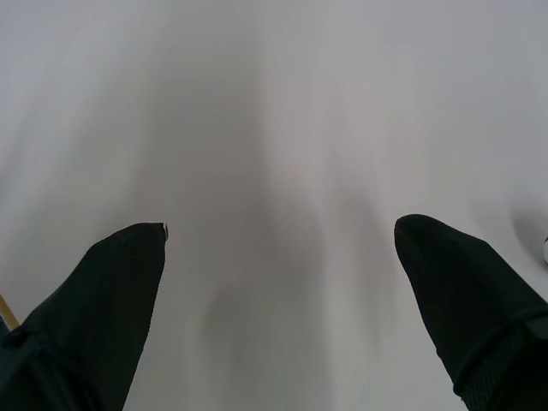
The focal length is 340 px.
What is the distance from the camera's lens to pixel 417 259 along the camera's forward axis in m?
0.09

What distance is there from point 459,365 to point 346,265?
0.06 metres

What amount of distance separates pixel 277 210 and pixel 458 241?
0.08 meters

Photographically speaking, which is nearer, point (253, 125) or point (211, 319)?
point (211, 319)

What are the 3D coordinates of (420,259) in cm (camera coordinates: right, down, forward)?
(3.8, 1.4, 8.5)

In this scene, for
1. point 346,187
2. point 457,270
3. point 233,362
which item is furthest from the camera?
point 346,187

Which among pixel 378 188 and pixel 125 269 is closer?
pixel 125 269

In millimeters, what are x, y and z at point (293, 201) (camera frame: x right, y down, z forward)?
(10, -1, 144)

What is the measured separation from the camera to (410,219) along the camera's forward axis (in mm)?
90

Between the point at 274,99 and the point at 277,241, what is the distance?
76 mm

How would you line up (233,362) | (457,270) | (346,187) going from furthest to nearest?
(346,187), (233,362), (457,270)

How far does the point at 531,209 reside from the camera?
0.462 feet

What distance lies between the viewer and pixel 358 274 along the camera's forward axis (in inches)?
5.11

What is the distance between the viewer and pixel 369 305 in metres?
0.12

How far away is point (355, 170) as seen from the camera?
0.501 feet

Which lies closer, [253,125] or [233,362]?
[233,362]

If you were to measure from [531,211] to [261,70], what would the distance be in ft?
0.47

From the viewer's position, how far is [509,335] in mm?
59

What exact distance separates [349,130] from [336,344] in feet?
0.32

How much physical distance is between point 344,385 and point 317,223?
0.06 meters

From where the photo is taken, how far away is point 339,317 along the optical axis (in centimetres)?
12.4

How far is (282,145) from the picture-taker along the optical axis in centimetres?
15.9

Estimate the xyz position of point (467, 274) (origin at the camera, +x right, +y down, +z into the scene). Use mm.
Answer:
(40, 14, 68)
